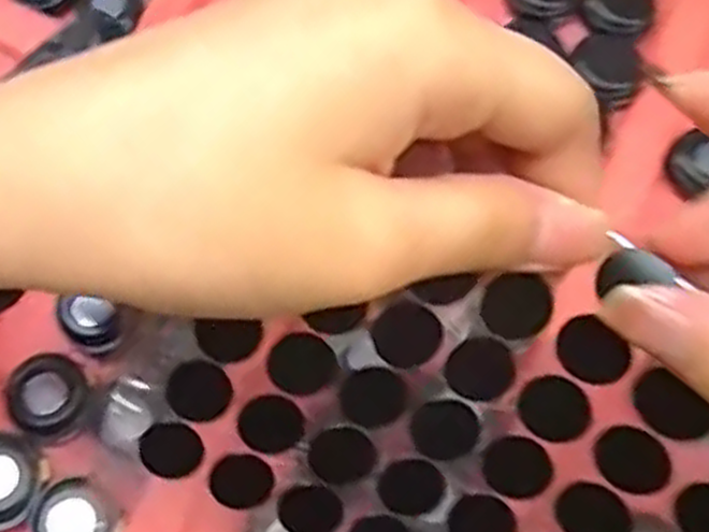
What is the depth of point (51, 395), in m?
0.289
